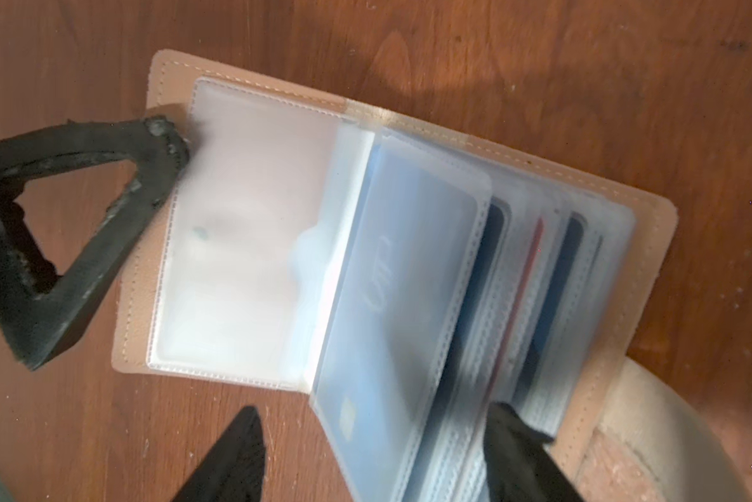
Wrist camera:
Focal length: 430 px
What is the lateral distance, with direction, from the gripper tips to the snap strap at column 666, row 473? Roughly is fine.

right by 7 cm

